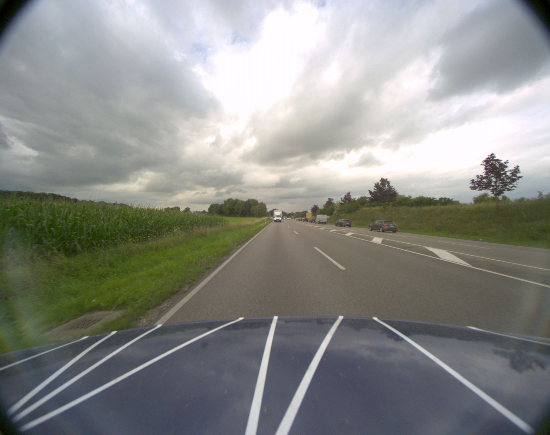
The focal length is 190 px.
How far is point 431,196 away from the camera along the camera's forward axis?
116 ft

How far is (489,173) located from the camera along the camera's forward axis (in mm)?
18587

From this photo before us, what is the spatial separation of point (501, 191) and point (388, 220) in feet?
52.1

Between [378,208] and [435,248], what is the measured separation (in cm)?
3845

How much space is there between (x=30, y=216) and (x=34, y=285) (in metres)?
2.94

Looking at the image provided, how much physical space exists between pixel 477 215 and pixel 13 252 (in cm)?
3234

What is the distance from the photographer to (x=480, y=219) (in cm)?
1932

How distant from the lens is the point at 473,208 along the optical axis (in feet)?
72.6

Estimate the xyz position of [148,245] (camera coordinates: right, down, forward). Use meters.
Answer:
(-5.92, 1.22, 8.99)

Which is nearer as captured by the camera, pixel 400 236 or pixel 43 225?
pixel 43 225

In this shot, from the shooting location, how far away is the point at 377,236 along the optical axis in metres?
16.8

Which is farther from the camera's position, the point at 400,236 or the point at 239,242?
the point at 400,236

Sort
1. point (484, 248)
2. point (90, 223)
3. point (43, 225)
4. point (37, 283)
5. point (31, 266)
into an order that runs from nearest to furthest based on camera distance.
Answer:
point (37, 283) → point (31, 266) → point (43, 225) → point (90, 223) → point (484, 248)

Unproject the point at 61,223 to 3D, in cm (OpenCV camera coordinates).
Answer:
(-741, 15, 666)

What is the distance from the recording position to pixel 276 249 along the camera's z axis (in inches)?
387

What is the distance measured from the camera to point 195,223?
15893 mm

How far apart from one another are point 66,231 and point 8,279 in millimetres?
2201

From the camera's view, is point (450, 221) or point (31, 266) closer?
point (31, 266)

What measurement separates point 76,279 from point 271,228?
21838mm

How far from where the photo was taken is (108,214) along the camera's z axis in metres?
10.2

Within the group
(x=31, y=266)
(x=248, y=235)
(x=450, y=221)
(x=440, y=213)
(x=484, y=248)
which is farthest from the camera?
(x=440, y=213)

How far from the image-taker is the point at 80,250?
6539 millimetres

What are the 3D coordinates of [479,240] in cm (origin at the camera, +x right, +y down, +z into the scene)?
(1772, 177, 1681)
